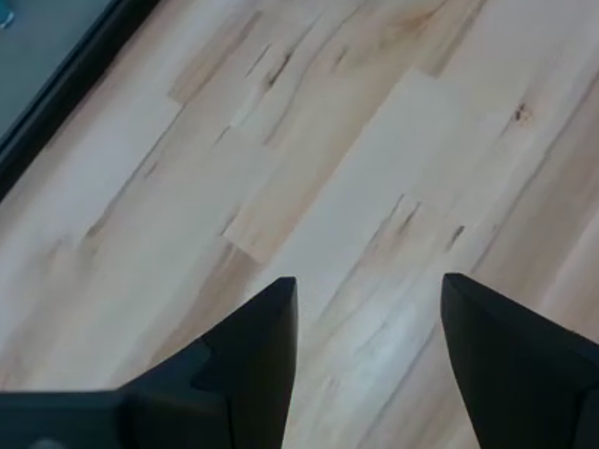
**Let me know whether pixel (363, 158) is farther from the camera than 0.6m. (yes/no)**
No

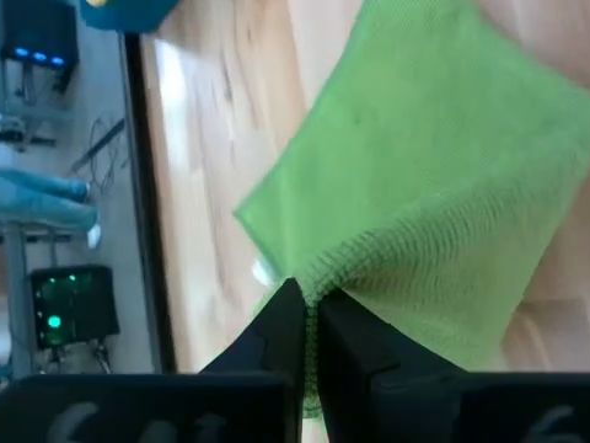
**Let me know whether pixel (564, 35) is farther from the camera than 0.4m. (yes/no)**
No

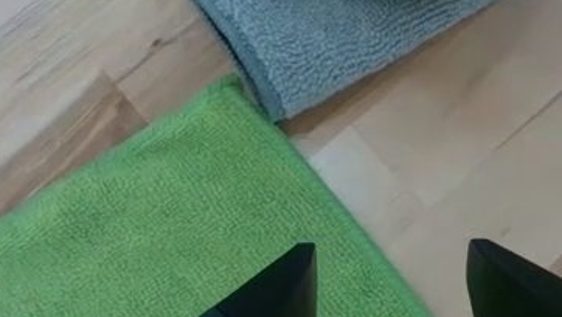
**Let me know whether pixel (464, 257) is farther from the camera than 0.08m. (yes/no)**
Yes

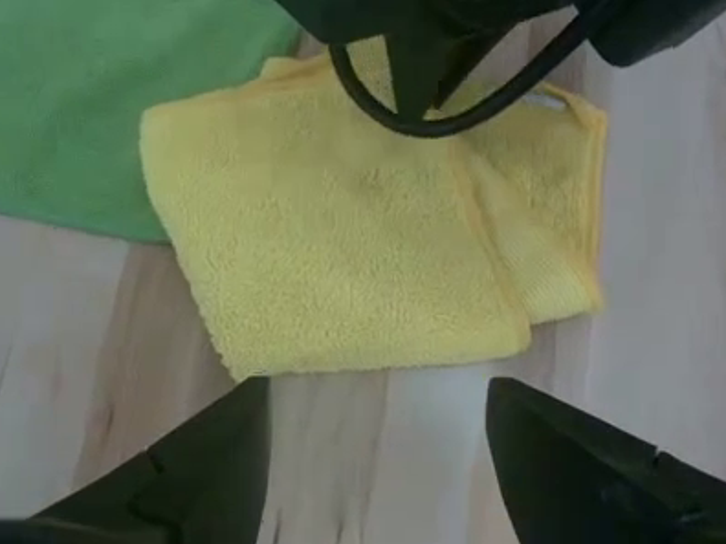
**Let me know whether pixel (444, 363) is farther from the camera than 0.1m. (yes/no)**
Yes

